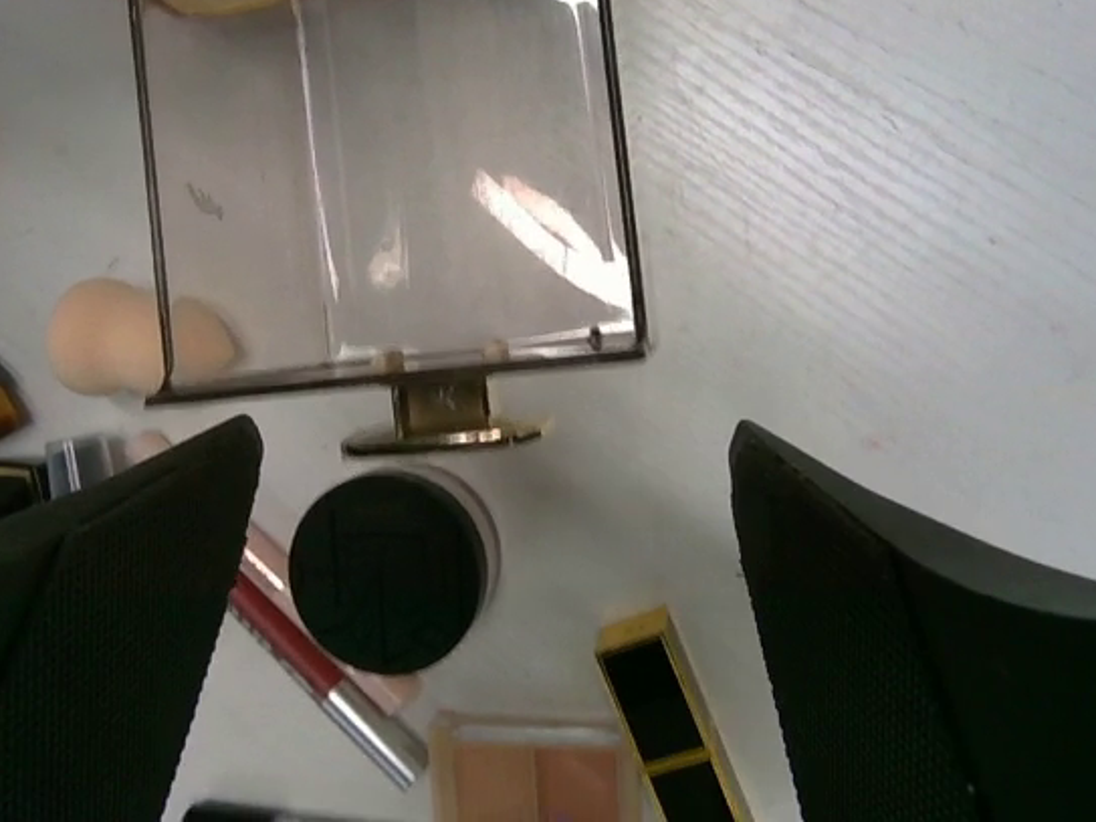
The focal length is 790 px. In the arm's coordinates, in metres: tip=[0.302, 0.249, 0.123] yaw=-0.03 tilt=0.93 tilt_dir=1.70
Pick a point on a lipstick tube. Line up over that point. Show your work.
Lipstick tube: pixel (384, 740)
Spot straight below the gripper: (492, 437)
Error right in the picture ~ -0.064 m
Error up in the picture ~ -0.111 m
Picture right, in the arm's axes = (cos(yaw), sin(yaw)) = (cos(-0.03), sin(-0.03)) = (1.000, -0.030)
Picture up, in the arm's axes = (-sin(yaw), cos(yaw)) = (0.030, 1.000)
Move = error right * picture right + error up * picture up = -0.064 * (1.000, -0.030) + (-0.111) * (0.030, 1.000) = (-0.067, -0.109) m
Goal = tip + move = (0.302, 0.249) + (-0.067, -0.109) = (0.235, 0.140) m
Distance to move = sqrt((-0.067)**2 + (-0.109)**2) = 0.128 m
Lined up to begin with (within 0.02 m)? 0.128 >= 0.02, so no
